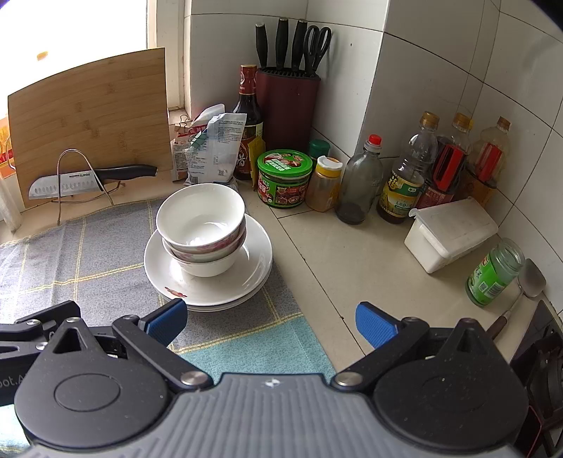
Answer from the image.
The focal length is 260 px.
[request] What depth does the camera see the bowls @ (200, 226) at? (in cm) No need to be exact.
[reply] about 35 cm
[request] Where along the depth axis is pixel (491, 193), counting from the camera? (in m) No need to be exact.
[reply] about 0.49 m
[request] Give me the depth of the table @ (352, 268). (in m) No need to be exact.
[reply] about 0.42 m
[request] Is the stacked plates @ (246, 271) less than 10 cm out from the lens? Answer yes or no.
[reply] no
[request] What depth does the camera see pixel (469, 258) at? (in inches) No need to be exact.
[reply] about 18 in
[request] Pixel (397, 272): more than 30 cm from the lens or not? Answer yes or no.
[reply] yes
